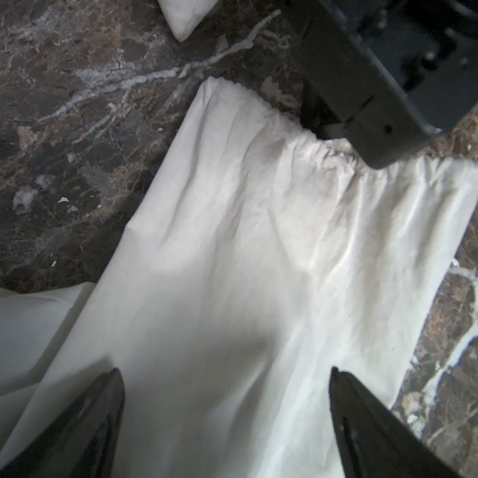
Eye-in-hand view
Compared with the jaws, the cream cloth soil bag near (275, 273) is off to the right.
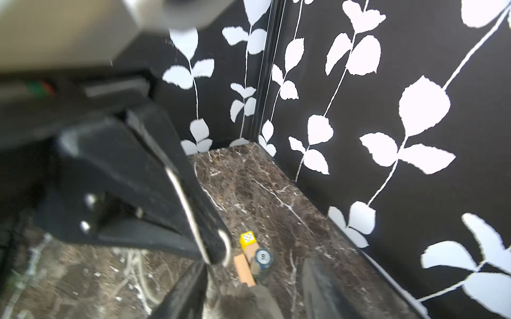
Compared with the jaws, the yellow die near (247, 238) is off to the left.
